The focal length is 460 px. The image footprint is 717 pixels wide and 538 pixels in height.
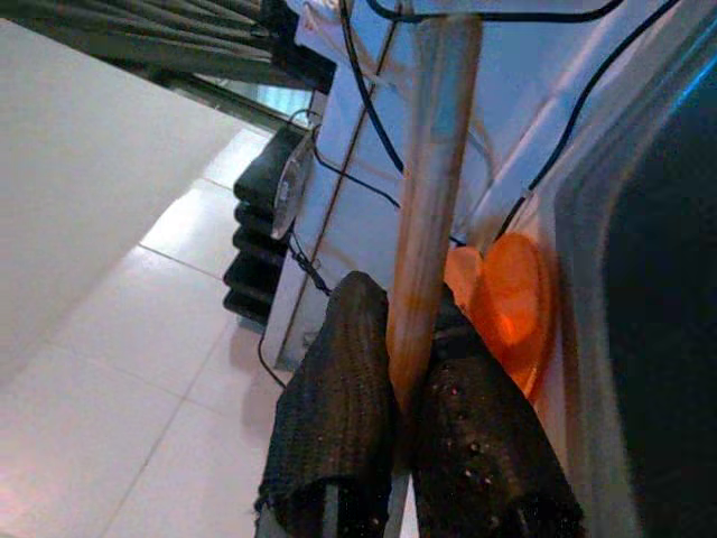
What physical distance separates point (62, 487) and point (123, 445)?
95mm

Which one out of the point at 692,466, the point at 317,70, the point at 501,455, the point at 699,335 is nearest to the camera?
the point at 501,455

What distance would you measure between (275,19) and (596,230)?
14.67 inches

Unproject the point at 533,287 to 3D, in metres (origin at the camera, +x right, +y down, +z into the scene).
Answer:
(0.135, 0.016, 0.343)

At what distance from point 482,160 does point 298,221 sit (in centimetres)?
23.7

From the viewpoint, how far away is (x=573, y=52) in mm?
362

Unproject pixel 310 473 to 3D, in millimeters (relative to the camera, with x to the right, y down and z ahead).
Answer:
(-6, 25, 54)

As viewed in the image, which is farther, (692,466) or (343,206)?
(343,206)

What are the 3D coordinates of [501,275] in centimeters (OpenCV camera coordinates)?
(12.2, 0.8, 37.9)

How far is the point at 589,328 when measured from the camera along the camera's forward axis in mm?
280

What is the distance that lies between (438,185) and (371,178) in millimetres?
438

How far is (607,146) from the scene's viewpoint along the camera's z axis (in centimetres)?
34.0

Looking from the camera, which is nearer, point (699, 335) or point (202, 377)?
point (699, 335)

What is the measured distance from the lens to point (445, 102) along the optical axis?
62mm

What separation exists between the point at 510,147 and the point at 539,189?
5.0 centimetres

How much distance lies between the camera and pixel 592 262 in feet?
1.012

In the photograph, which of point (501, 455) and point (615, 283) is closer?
point (501, 455)

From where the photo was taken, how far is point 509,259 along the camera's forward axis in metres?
0.386

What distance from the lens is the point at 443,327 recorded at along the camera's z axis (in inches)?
2.82

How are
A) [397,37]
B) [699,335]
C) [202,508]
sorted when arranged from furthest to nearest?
[202,508]
[397,37]
[699,335]

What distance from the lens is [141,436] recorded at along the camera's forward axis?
760 millimetres

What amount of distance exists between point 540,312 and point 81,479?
0.748m

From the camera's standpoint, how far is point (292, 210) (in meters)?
0.527
